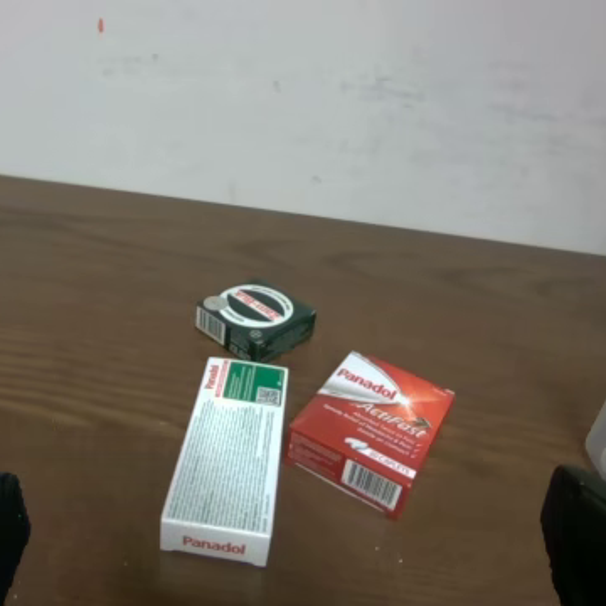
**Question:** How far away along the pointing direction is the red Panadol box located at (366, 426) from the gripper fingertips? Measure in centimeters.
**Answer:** 17.0 centimeters

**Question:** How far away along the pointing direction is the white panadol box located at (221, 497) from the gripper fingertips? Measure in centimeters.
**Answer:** 12.0 centimeters

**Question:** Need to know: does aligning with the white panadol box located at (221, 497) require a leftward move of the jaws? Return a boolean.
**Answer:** True

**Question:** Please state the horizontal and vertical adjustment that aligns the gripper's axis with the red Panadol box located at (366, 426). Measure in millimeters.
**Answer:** Right by 52 millimeters; down by 120 millimeters

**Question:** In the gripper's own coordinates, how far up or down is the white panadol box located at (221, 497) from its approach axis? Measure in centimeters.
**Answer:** Down by 12.2 centimeters

